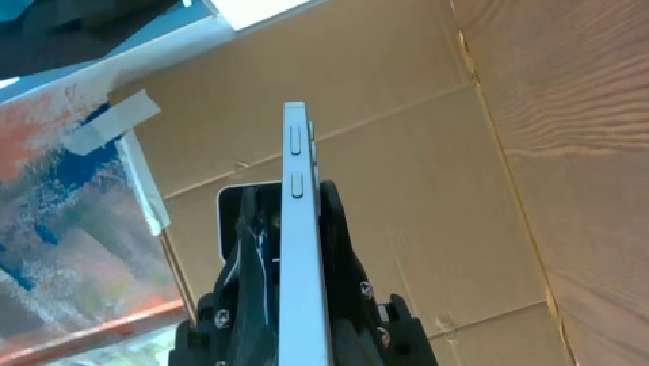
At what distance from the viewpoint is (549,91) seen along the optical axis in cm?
52.8

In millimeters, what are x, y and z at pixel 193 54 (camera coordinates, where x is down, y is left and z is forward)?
(-218, 225, 739)

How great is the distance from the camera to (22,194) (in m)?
0.765

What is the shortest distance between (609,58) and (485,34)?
263 millimetres

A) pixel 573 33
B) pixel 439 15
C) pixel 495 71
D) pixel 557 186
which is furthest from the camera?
pixel 439 15

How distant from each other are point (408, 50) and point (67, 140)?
61.3 centimetres

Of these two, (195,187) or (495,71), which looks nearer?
(495,71)

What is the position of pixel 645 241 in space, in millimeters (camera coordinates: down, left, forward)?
(58, -311, 446)

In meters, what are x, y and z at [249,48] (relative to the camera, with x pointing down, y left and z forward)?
(-0.226, 0.127, 0.737)

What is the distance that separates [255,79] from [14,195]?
0.496 metres

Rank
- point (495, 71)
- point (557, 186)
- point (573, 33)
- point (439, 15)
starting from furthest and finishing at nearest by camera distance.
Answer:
point (439, 15) → point (495, 71) → point (557, 186) → point (573, 33)

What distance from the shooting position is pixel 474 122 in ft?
2.435

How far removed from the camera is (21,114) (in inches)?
29.67

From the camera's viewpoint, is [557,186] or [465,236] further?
[465,236]

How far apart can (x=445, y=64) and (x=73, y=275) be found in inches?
29.73

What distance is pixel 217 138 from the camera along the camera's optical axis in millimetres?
748

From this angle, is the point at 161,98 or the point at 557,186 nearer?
the point at 557,186

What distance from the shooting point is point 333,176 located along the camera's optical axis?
2.466 ft

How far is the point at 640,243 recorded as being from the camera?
0.454 m

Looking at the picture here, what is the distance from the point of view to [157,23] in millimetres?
736

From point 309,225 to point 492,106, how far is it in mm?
684

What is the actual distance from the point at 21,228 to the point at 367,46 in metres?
0.705

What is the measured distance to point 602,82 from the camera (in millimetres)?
427
